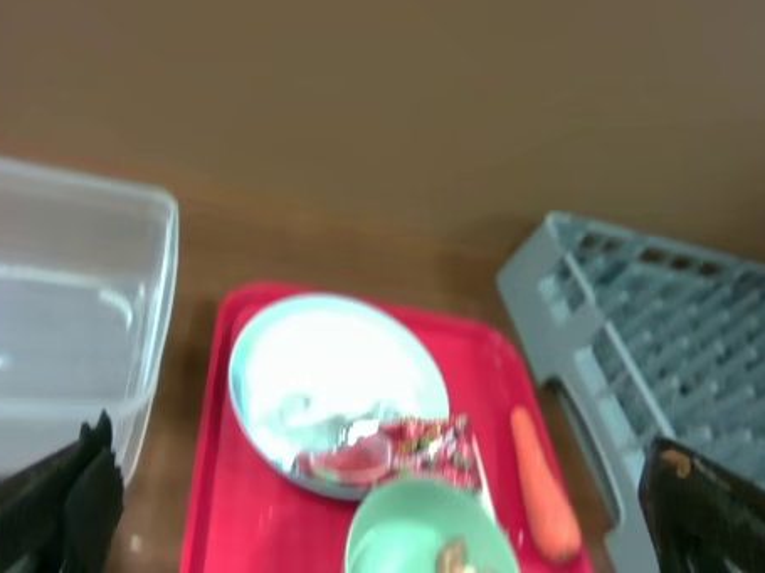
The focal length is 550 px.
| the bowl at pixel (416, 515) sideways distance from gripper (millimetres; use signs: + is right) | +25 |
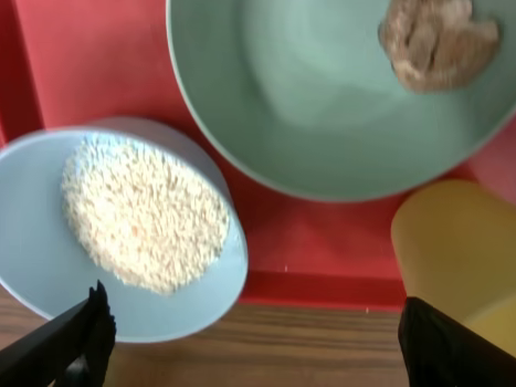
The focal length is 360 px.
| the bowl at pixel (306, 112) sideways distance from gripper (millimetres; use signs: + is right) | +24 |
